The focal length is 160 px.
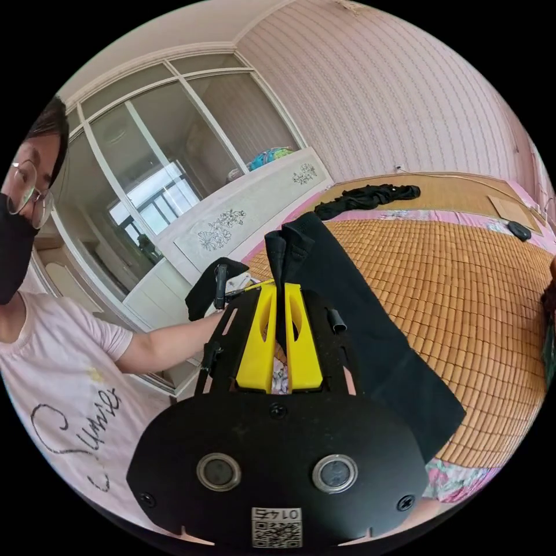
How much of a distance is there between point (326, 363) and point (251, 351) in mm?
34

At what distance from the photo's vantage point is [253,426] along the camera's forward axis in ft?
0.127

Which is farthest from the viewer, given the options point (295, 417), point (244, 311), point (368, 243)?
point (368, 243)

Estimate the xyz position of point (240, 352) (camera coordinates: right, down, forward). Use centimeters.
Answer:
(-1.8, 3.2, 6.9)

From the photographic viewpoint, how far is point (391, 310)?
1.305 feet

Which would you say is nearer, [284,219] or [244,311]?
[244,311]

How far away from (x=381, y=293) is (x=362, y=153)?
134.1 cm

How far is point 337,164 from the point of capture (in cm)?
126.8

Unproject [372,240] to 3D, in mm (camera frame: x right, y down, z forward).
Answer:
(410, -187, 641)

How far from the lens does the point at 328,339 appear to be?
0.075m

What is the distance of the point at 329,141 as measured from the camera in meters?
1.118

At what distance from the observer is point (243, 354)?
0.069 m

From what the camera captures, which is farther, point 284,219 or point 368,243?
point 284,219

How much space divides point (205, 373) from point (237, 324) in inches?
1.22

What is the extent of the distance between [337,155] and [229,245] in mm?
1295

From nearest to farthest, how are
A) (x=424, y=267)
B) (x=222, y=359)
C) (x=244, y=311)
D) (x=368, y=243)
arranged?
(x=222, y=359)
(x=244, y=311)
(x=424, y=267)
(x=368, y=243)

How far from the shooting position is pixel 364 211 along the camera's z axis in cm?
84.3

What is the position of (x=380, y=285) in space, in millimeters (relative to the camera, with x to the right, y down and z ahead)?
(330, 10, 473)

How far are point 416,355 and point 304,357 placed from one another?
1.270 ft

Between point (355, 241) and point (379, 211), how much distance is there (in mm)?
304

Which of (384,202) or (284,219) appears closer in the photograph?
(384,202)

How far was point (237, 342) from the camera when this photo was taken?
74 mm

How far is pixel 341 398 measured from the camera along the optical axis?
0.046 m
